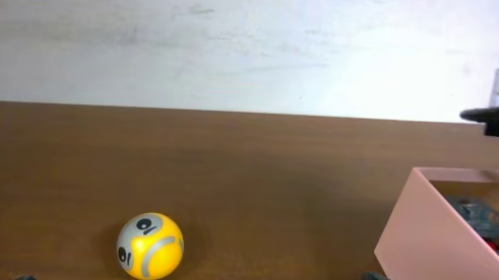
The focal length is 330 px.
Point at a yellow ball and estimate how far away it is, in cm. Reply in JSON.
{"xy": [150, 239], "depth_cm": 27.4}
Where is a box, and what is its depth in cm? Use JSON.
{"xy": [437, 259], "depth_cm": 23.2}
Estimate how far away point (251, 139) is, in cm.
52.8
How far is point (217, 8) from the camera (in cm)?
52.8
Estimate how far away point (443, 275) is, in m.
0.226
